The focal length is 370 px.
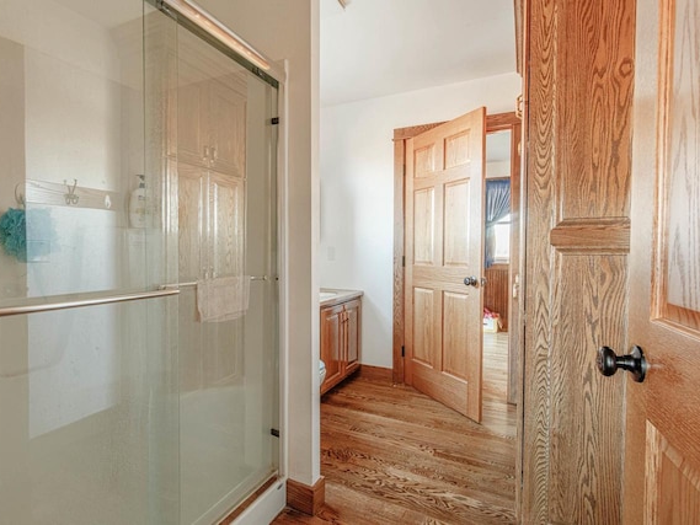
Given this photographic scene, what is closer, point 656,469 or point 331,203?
point 656,469

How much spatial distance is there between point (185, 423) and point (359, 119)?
114 inches

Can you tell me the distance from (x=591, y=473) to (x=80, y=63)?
7.61 ft

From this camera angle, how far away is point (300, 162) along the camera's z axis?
5.56 feet

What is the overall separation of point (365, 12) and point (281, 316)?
1798 millimetres

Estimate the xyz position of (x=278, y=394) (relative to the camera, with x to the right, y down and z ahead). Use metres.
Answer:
(-0.34, 0.62, 1.75)

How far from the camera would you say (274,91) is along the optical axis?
1705mm

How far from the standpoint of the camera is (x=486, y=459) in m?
2.12

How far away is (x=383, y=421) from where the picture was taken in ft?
8.39

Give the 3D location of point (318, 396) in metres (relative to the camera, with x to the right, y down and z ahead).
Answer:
(-0.15, 0.63, 1.74)

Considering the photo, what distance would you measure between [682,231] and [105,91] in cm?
175

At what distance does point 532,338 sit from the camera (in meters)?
1.33

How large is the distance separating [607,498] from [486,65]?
2.73 meters

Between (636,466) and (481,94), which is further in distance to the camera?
(481,94)

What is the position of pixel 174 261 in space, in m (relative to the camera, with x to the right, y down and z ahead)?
(-0.67, 0.00, 1.39)

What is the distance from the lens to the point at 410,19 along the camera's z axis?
2.23 meters

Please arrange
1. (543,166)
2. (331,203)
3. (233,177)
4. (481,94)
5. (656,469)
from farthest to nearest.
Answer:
1. (331,203)
2. (481,94)
3. (233,177)
4. (543,166)
5. (656,469)

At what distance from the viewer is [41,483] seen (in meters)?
1.17

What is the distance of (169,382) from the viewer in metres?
1.37

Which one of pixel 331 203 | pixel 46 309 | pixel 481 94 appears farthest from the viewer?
pixel 331 203

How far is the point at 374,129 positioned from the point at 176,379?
2.73 meters

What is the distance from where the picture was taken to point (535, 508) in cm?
131

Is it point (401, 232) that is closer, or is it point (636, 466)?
point (636, 466)
